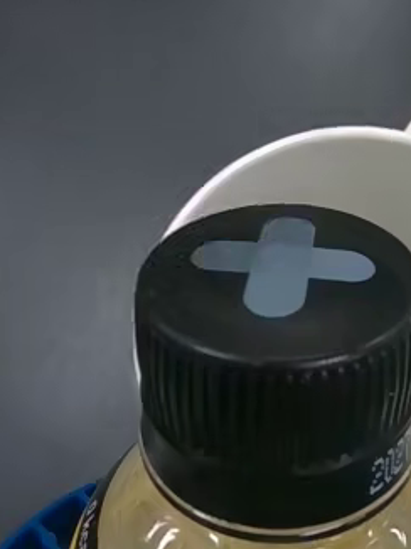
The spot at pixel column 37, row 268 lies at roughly 139cm from the camera.
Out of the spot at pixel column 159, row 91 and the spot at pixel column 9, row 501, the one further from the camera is the spot at pixel column 159, row 91.
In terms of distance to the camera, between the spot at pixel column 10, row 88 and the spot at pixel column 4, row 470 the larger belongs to the spot at pixel column 10, row 88.
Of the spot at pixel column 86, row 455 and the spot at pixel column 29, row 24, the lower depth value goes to the spot at pixel column 86, row 455.
